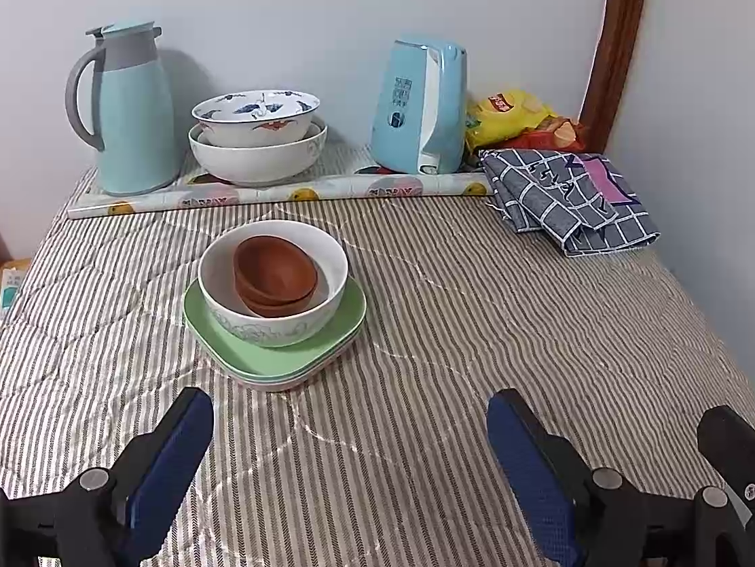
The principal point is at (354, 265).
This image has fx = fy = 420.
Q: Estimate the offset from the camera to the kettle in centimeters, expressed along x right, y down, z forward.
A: (9.5, -24.4, 53.7)
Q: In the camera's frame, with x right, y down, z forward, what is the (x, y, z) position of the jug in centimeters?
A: (-28.7, -22.6, 45.8)
